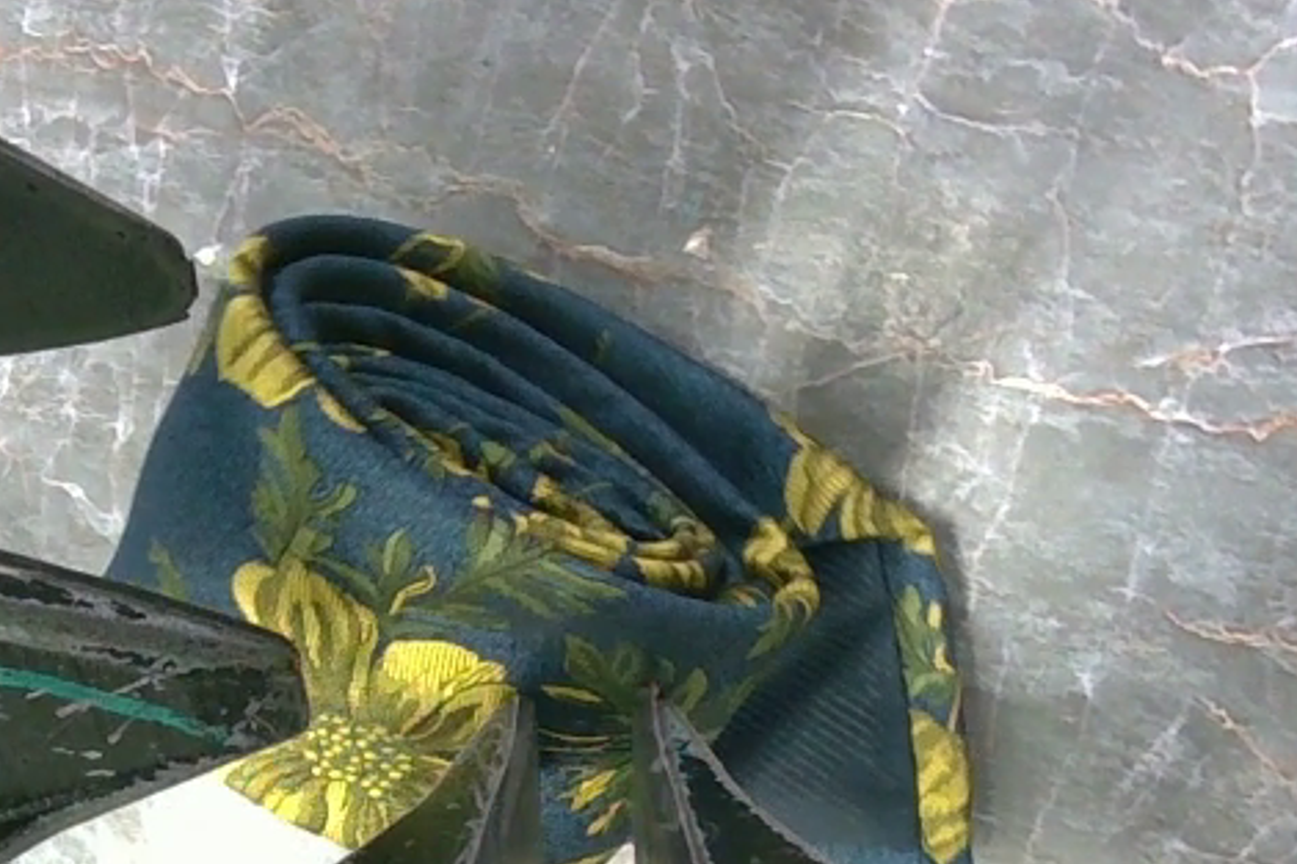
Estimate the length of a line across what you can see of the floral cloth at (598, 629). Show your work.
Actual size ≈ 11.9 cm
Endpoints: (157, 436), (966, 791)
Size in the image = √((966 - 157)² + (791 - 436)²) = 883 px
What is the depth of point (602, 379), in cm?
17.3
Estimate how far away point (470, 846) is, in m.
0.097
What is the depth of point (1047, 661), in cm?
16.4
